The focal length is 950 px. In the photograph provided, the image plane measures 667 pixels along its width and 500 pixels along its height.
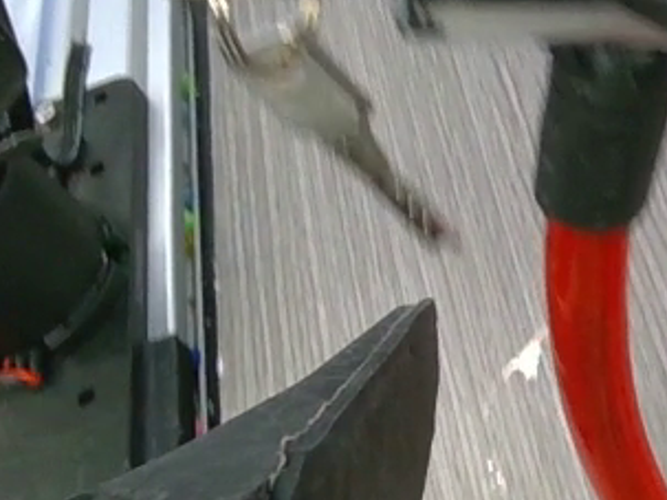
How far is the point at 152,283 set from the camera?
1.188 ft

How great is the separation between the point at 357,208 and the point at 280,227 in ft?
0.096

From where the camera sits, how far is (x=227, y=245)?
0.364 metres

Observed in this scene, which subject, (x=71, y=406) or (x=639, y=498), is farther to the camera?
(x=71, y=406)

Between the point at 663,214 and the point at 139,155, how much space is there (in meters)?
0.207

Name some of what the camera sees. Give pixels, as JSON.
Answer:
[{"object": "ring", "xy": [300, 93]}]

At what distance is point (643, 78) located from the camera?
10.8 cm

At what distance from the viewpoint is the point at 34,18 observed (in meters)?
0.485

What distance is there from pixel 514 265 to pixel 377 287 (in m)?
0.047

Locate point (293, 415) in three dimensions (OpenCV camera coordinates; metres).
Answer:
(-0.004, 0.017, 0.104)

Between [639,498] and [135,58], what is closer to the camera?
[639,498]

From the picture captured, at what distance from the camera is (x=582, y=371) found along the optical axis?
14.2 centimetres

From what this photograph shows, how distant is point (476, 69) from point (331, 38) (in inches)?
2.79

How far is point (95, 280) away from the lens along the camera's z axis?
1.148 ft

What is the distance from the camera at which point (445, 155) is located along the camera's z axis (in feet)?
1.132

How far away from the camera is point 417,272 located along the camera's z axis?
0.322 metres

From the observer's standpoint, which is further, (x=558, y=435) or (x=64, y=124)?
(x=64, y=124)

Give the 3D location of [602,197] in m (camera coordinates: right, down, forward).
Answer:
(0.035, -0.007, 0.121)
